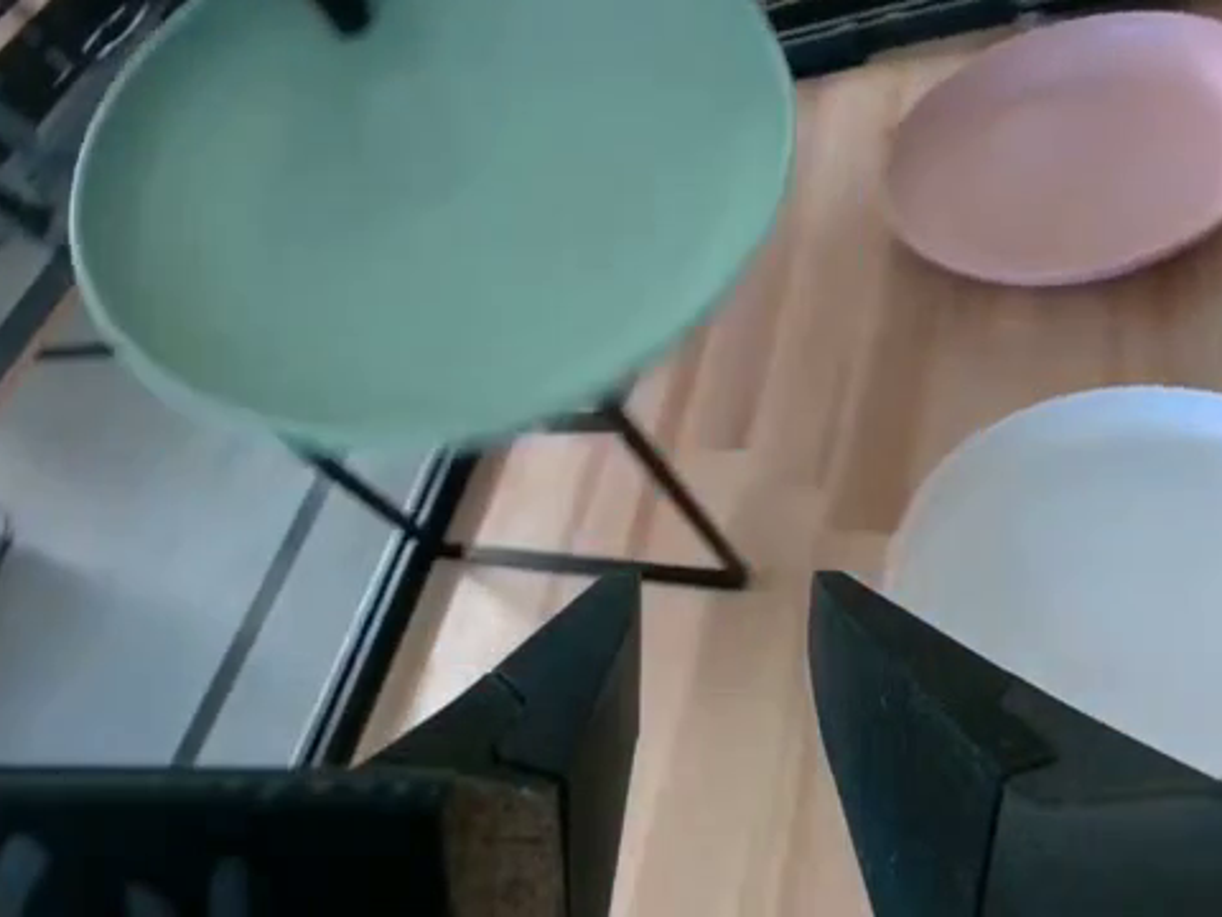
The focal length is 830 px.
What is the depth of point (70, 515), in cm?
247.8
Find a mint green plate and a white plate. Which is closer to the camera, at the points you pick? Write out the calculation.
Mint green plate: at (418, 217), depth: about 23.9 cm
White plate: at (1154, 546), depth: about 33.3 cm
Depths: 23.9 < 33.3
Answer: mint green plate
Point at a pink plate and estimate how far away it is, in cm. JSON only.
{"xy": [1103, 136], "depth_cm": 45.9}
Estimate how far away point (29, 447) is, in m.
2.842
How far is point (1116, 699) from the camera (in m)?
0.310
